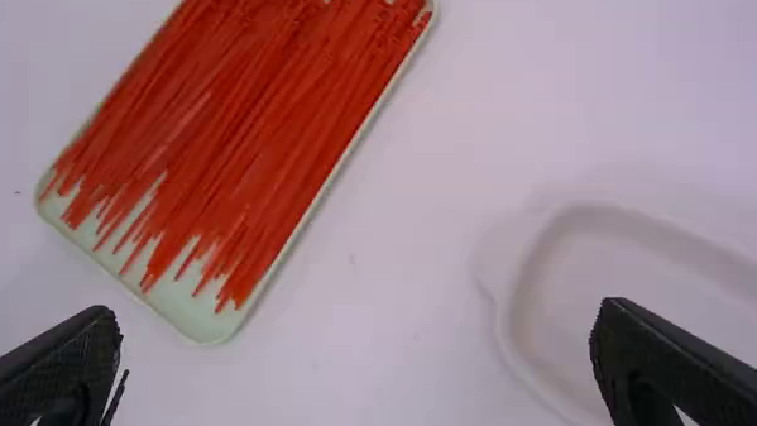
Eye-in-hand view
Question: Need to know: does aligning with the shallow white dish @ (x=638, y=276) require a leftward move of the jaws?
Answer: No

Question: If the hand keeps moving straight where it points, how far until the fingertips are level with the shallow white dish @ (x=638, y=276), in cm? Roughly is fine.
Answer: 20

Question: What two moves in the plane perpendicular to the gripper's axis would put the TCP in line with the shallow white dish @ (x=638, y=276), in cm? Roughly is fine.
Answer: right by 20, down by 16

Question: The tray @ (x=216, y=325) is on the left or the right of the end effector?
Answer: left

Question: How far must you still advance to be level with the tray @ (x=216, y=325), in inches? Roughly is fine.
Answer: 9

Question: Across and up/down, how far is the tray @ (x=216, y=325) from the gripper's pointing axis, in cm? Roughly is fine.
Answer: left by 11, down by 23

